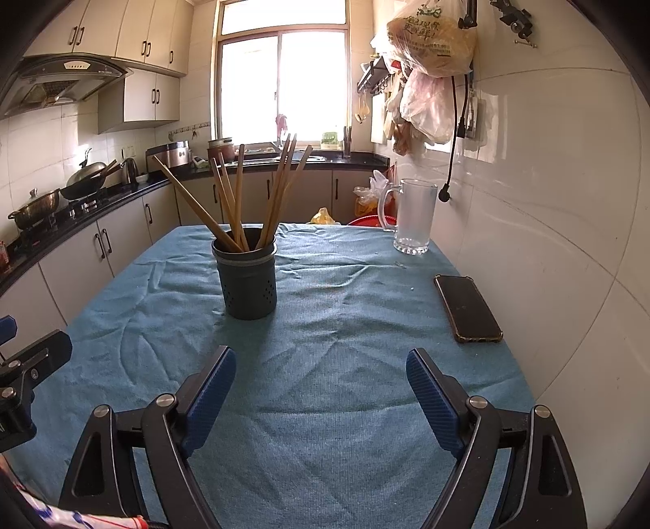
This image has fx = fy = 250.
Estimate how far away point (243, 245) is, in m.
0.324
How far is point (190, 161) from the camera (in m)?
1.658
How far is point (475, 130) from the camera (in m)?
0.459
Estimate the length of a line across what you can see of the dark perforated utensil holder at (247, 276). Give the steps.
Real size ≈ 7.2 cm
Edge pixels: (219, 279), (275, 279)
Apparent size = 275 − 219 = 56 px
